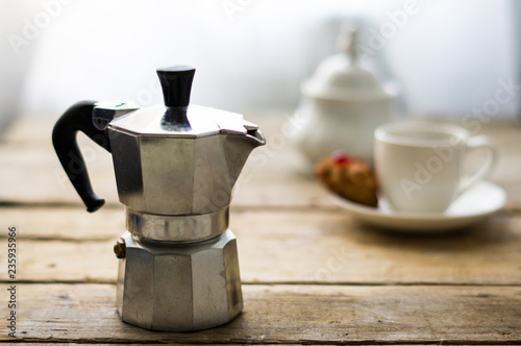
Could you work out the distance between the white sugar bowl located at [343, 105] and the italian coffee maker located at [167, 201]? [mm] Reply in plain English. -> The estimated distance from the italian coffee maker located at [167, 201] to the white sugar bowl located at [343, 105] is 349 mm.
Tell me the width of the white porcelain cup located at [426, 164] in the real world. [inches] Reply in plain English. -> The width across the white porcelain cup located at [426, 164] works out to 3.0 in.
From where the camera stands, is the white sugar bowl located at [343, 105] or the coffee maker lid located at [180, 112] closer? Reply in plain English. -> Looking at the white sugar bowl located at [343, 105] and the coffee maker lid located at [180, 112], the camera sits closer to the coffee maker lid.
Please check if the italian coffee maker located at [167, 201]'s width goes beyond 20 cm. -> no
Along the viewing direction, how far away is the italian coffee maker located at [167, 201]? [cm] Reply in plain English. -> The depth of the italian coffee maker located at [167, 201] is 59.4 cm.
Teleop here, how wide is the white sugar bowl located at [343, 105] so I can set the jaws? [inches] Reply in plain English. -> Width-wise, the white sugar bowl located at [343, 105] comes in at 5.0 in.
